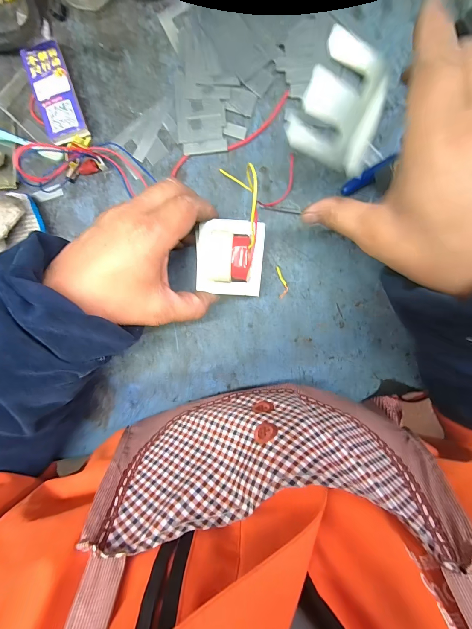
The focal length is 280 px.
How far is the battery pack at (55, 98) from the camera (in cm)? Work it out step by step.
Edges: (37, 44), (72, 142)
True size ≈ 10.0 cm
Apparent size = √((72 - 37)² + (142 - 44)²) = 104 px
Distance from the camera = focal length · true size / apparent size = 280 · 10.0 / 104 = 26.9 cm
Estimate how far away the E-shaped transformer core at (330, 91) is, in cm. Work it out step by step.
Edges: (373, 47), (315, 159)
True size ≈ 8.9 cm
Apparent size = √((373 - 315)² + (159 - 47)²) = 126 px
Distance from the camera = focal length · true size / apparent size = 280 · 8.9 / 126 = 19.8 cm
